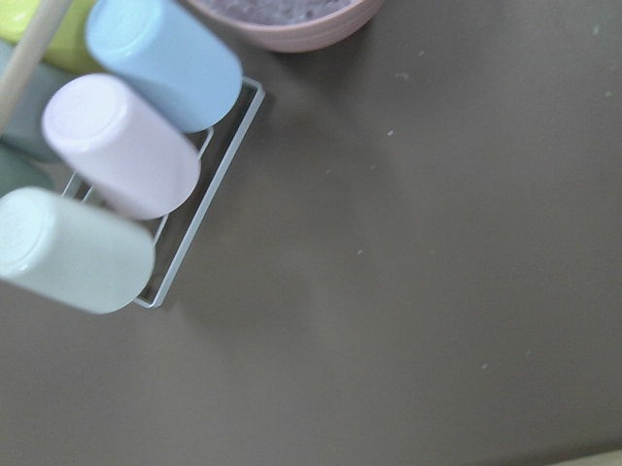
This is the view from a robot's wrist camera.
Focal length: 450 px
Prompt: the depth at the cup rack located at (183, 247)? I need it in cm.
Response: It's 40.8 centimetres away.

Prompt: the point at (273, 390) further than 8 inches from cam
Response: yep

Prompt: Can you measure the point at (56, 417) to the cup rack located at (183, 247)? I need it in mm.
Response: They're about 188 millimetres apart.

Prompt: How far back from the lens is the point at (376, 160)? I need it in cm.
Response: 39.5 centimetres.

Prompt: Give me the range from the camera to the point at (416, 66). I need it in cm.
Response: Close to 40.3 centimetres.

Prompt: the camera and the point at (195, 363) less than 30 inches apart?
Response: yep

